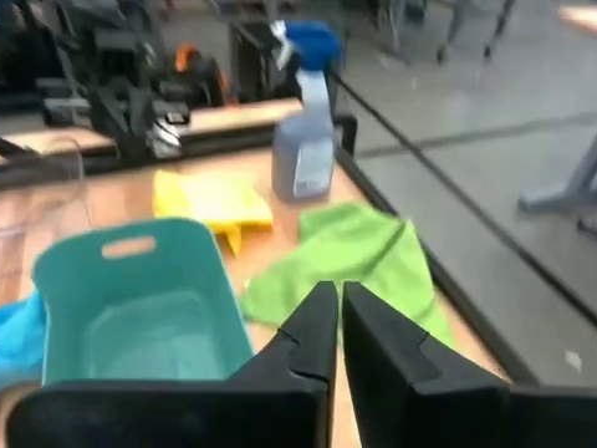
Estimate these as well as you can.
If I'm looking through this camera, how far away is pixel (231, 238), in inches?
The depth is 23.2 in.
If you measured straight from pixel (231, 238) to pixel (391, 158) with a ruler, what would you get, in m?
Roughly 1.848 m.
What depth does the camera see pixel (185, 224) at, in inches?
18.1 in or so.
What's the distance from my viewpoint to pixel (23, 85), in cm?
I'd say 233.5 cm.
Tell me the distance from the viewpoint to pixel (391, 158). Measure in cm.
The depth is 228.5 cm.
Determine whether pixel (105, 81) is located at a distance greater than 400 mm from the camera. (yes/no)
Yes
